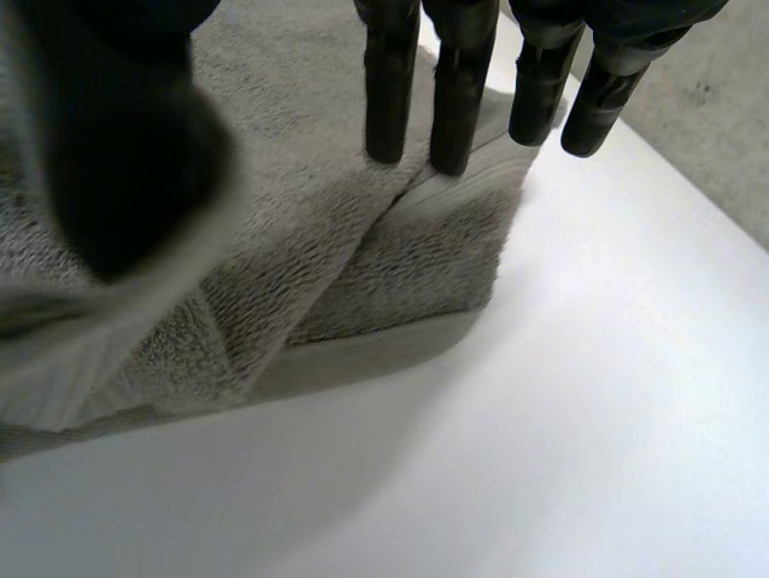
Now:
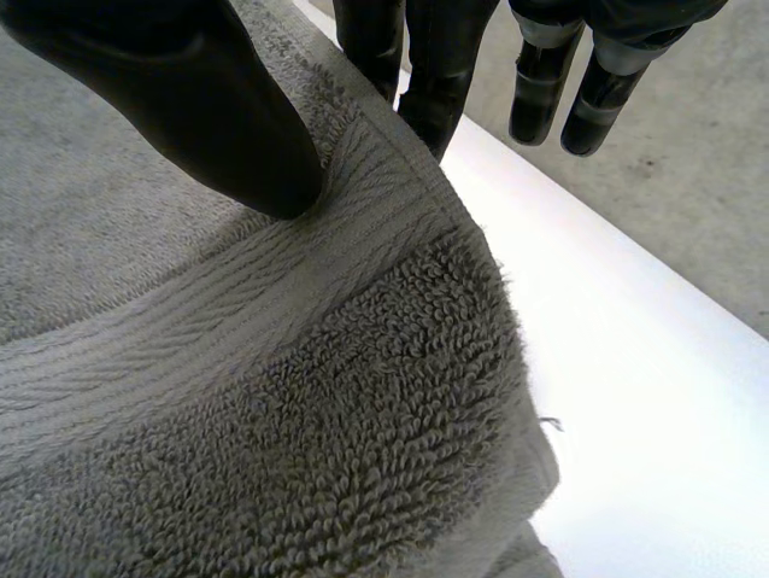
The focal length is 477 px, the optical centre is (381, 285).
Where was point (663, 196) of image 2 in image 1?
[715, 124]
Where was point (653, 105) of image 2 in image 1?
[724, 23]
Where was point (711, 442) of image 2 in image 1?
[731, 372]
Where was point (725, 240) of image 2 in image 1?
out of view
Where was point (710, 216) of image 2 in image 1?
[761, 149]
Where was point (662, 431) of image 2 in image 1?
[690, 362]
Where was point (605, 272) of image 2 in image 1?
[648, 204]
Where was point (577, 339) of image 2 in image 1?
[621, 275]
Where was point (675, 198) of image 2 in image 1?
[727, 128]
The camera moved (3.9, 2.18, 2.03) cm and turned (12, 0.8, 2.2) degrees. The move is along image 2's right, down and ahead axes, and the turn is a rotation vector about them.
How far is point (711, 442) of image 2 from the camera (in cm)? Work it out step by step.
In image 1: (731, 372)
Lens distortion: small
Without the rotation = (731, 372) rotated by (-12, -0.8, -2.2) degrees = (747, 465)
Shift in x = 747 - 711 = 36 px
Pixels from centre = 747 - 381 = 366 px
Depth = (focal length × move right - pixels from centre × move ahead) / shift = (477 × 3.9 - 366 × 2.03) / 36 = (1860.3 - 742.98) / 36 = 1117.32 / 36 = 31.0 cm
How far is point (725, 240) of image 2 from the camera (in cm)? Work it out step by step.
In image 1: out of view, so can't triangulate
Depth by eye ≈ 50.0 cm
